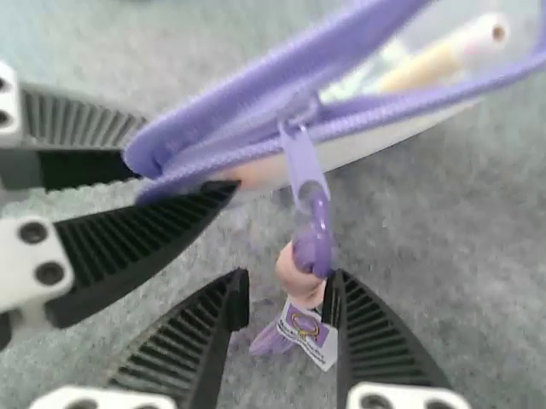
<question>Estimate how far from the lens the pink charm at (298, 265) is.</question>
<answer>11.0 centimetres</answer>
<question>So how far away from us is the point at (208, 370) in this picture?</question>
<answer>8.9 centimetres</answer>
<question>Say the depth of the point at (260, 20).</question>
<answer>39.5 centimetres</answer>
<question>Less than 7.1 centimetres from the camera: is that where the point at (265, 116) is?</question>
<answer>nope</answer>
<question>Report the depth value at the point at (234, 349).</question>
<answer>21.8 centimetres</answer>
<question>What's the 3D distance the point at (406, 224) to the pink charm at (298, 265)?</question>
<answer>15.9 centimetres</answer>
